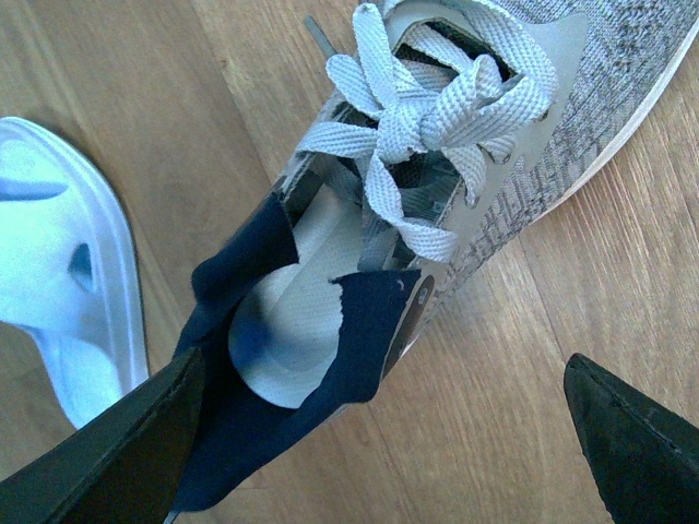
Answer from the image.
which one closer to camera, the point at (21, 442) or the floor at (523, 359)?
Of the point at (21, 442) and the floor at (523, 359), the shallower in depth is the floor at (523, 359).
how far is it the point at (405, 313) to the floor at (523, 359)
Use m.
Measured in 3D, the distance from the point at (405, 313) to the floor at (523, 359) is 0.12 meters.
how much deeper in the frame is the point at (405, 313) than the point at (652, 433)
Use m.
Along the optical axis, the point at (405, 313) is offset behind the point at (652, 433) by 0.03 meters.
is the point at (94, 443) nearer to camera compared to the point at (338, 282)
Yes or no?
yes
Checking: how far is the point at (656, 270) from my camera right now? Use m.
From the look of it, the point at (656, 270) is 0.17 meters from the camera.
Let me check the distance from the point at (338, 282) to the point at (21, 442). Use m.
The direct distance between the point at (338, 282) and the point at (21, 442) works out to 0.48 meters.
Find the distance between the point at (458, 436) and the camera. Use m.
Measured from the camera, the point at (458, 436) is 0.22 meters away.
